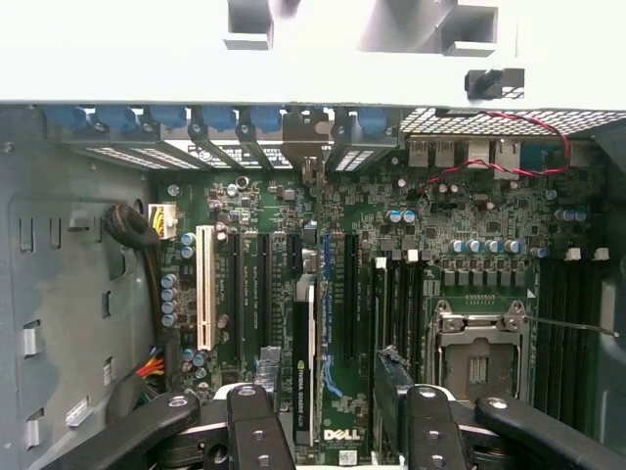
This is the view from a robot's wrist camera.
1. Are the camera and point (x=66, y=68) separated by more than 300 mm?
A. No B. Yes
A
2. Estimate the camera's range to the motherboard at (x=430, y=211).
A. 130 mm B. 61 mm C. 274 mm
C
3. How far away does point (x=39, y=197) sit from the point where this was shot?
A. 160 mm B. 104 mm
A
